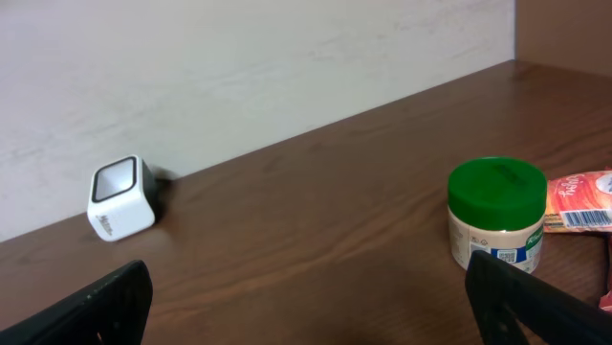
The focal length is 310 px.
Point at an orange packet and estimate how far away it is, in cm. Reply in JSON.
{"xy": [579, 200], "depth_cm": 25.2}
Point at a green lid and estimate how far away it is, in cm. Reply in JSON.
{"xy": [495, 183], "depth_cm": 23.2}
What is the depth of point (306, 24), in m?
0.535
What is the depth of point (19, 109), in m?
0.511
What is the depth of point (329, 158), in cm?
51.5
